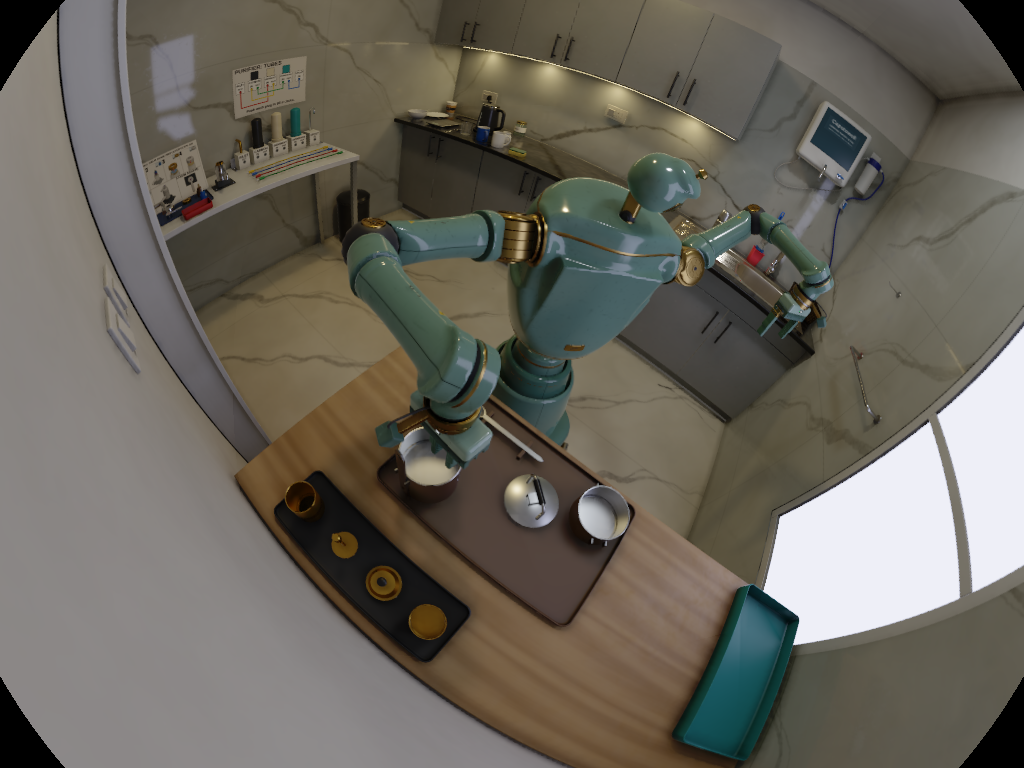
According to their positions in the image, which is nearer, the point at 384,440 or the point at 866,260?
the point at 384,440

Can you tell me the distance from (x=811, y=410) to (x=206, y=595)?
5.913ft

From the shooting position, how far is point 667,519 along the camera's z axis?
1.597 meters

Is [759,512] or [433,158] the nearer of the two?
[759,512]

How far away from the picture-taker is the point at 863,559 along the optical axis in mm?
500

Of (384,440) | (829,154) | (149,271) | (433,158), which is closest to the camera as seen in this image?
(384,440)

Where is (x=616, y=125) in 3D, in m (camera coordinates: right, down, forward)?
(0.673, -1.666, 1.800)

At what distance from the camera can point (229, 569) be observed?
21.7 cm

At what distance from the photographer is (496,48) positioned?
1555 mm

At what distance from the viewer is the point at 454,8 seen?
1.434m

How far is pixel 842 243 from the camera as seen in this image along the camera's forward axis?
52.41 inches

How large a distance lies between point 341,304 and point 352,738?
2174mm

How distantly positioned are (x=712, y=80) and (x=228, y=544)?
2268 millimetres

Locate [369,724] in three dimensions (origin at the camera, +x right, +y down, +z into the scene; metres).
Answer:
(-0.111, 0.266, 0.170)

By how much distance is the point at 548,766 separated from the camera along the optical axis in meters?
0.320

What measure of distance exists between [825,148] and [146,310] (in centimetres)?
265.7

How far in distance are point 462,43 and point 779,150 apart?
2.135 m

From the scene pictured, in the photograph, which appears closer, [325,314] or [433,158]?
[325,314]

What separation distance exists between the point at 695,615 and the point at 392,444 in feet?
2.317

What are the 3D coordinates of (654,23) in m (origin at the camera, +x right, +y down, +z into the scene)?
(0.728, -1.841, 1.031)

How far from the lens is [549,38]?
1.367 meters

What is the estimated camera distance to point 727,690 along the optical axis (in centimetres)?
46.4

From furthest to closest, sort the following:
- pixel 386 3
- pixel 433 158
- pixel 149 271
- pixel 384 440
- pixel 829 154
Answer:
pixel 433 158 → pixel 386 3 → pixel 829 154 → pixel 149 271 → pixel 384 440
